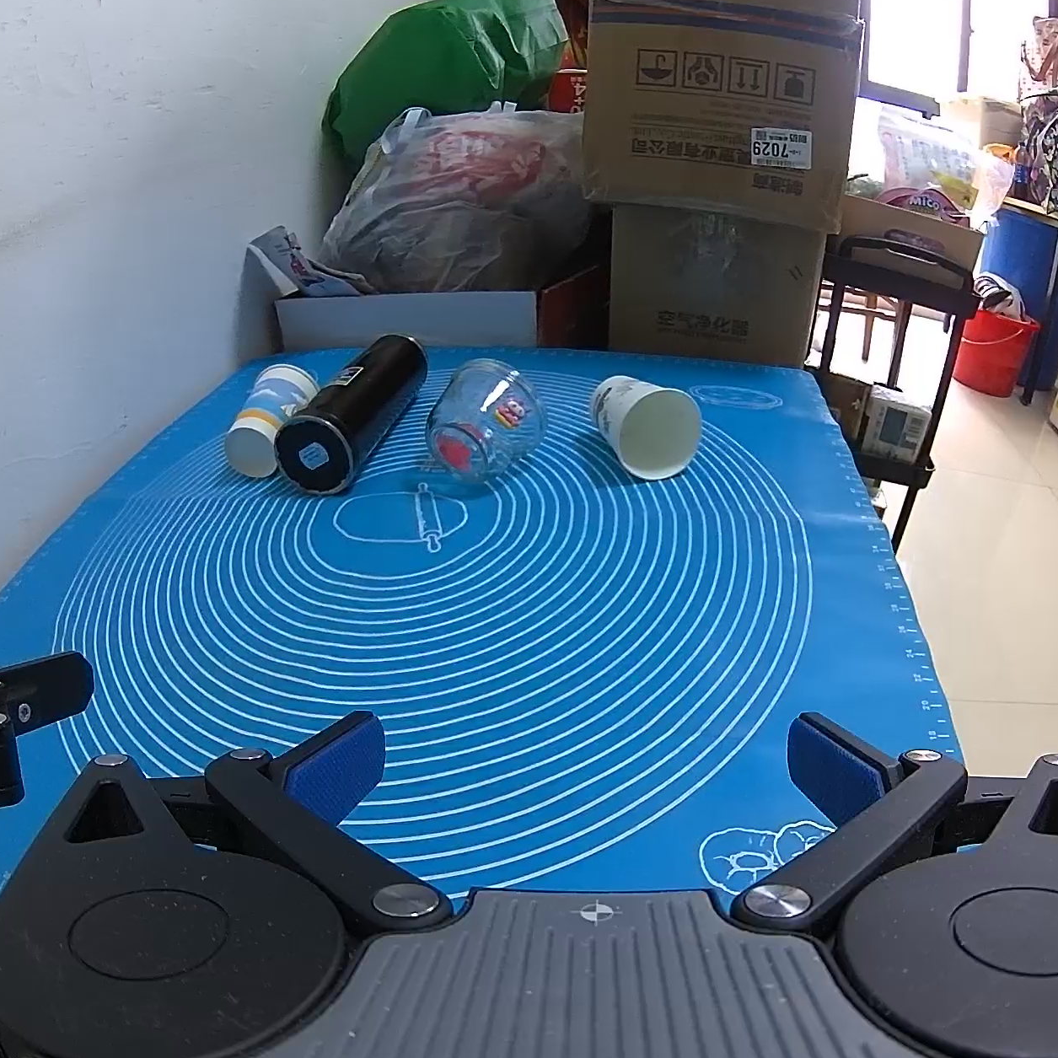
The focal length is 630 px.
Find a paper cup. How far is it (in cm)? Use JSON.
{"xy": [652, 427], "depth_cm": 43.3}
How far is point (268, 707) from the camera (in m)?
0.283
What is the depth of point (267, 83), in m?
0.539
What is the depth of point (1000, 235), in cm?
171.9
